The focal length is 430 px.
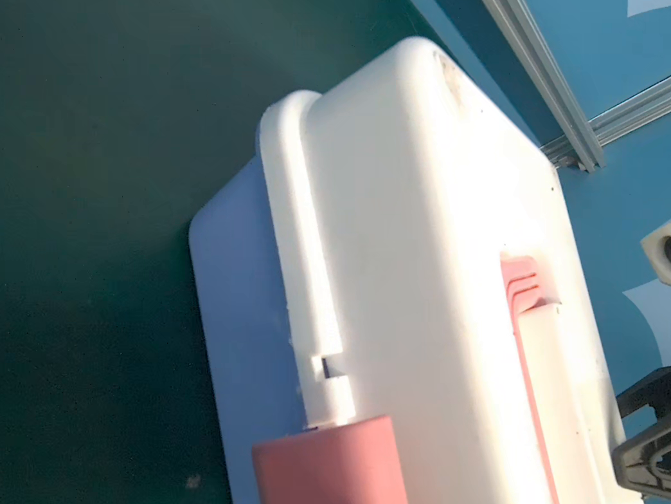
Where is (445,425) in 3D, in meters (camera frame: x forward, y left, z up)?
(0.103, -0.028, -0.042)

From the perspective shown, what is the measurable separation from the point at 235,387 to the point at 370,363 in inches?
2.74

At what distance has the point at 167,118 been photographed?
214 millimetres

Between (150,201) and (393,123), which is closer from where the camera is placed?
(393,123)

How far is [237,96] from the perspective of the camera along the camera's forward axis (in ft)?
0.819

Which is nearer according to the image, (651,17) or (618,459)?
(618,459)

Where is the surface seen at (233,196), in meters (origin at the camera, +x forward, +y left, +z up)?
(0.170, 0.037, 0.018)

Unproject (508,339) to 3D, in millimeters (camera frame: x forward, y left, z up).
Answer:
(109, -46, -22)

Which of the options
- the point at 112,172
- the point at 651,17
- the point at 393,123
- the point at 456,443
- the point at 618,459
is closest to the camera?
the point at 456,443

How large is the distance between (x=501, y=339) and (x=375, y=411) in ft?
0.129

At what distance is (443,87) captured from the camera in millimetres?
126

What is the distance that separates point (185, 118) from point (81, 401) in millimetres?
126

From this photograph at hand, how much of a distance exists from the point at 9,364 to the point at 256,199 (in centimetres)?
8.8

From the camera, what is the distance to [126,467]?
150mm

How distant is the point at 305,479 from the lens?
0.101m

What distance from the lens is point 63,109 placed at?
182 millimetres

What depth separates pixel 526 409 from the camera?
0.343 ft

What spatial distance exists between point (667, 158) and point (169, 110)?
732 mm

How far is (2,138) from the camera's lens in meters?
0.165

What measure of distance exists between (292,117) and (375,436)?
94 mm

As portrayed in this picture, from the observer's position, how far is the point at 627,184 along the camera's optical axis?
667 mm

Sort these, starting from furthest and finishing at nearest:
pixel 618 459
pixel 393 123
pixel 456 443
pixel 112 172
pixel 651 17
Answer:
pixel 651 17
pixel 112 172
pixel 618 459
pixel 393 123
pixel 456 443
